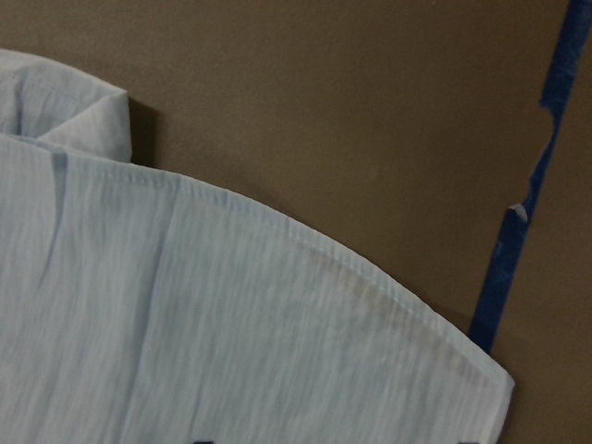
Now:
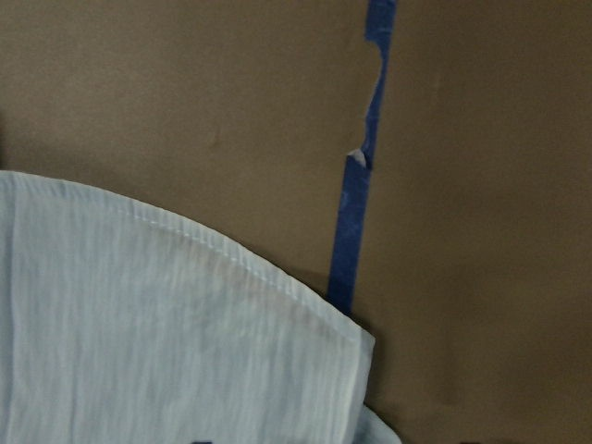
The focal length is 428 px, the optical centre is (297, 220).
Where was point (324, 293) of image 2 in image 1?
[465, 334]
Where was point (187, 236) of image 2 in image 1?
[337, 260]
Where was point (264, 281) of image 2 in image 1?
[410, 314]
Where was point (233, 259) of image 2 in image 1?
[381, 288]
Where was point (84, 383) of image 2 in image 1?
[213, 384]
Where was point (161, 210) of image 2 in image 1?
[315, 232]
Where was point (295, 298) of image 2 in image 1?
[440, 334]
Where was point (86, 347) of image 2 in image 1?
[220, 350]
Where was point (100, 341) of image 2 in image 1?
[235, 347]
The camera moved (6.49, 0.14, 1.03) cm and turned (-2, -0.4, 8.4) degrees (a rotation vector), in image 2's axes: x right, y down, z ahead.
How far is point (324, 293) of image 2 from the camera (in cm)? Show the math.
Same point in image 1: (465, 334)
Lens distortion: small
Corrected for the turn = (465, 334) rotated by (2, 0.4, -8.4) degrees = (481, 293)
Disparity in x = 481 - 324 = 157 px
Pixels from centre = 481 - 297 = 184 px
Depth = (focal length * move right - pixels from centre * move ahead) / disparity = (428 * 6.49 - 184 * 1.03) / 157 = (2777.72 - 189.52) / 157 = 2588.2 / 157 = 16.5 cm
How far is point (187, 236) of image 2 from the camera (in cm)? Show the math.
Same point in image 1: (337, 260)
Lens distortion: small
Corrected for the turn = (337, 260) rotated by (2, 0.4, -8.4) degrees = (344, 239)
Disparity in x = 344 - 187 = 157 px
Pixels from centre = 344 - 297 = 47 px
Depth = (focal length * move right - pixels from centre * move ahead) / disparity = (428 * 6.49 - 47 * 1.03) / 157 = (2777.72 - 48.41) / 157 = 2729.31 / 157 = 17.4 cm
